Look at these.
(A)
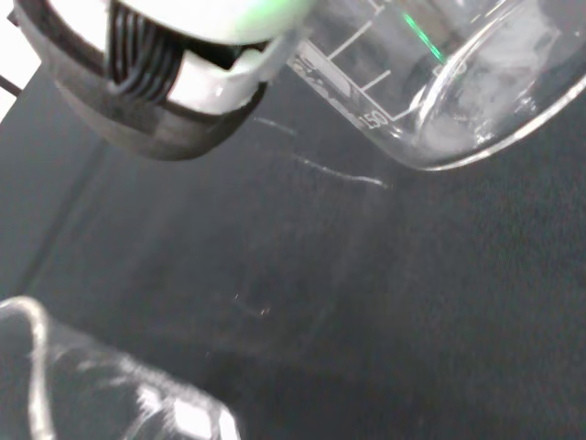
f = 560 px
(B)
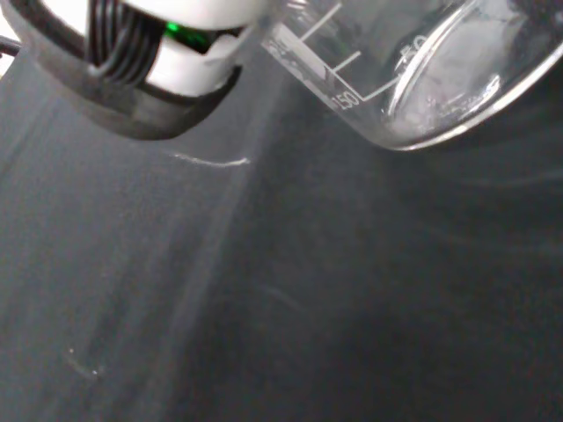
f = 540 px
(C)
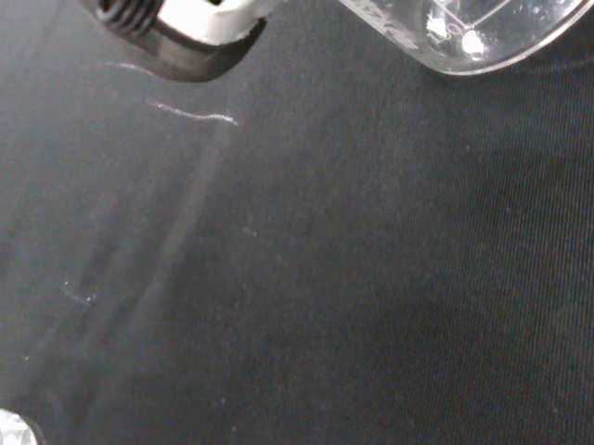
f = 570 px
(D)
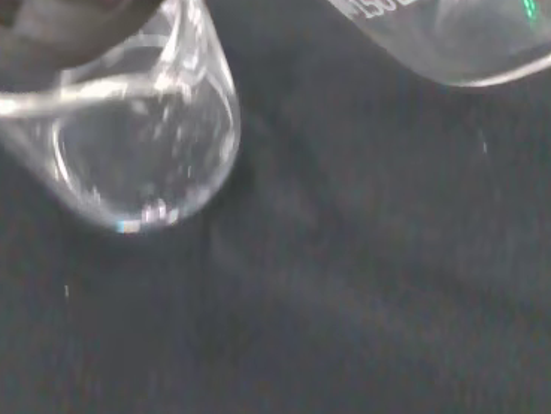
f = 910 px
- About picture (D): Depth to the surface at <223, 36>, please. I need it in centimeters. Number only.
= 30.8
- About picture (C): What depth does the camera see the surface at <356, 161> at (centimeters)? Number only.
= 15.9
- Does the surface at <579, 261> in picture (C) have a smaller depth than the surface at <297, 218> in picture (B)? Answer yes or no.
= yes
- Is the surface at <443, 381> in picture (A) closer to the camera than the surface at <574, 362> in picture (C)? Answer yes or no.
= no
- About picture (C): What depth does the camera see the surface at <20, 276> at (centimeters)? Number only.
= 24.5
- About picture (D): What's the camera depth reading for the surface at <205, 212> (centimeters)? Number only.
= 28.8
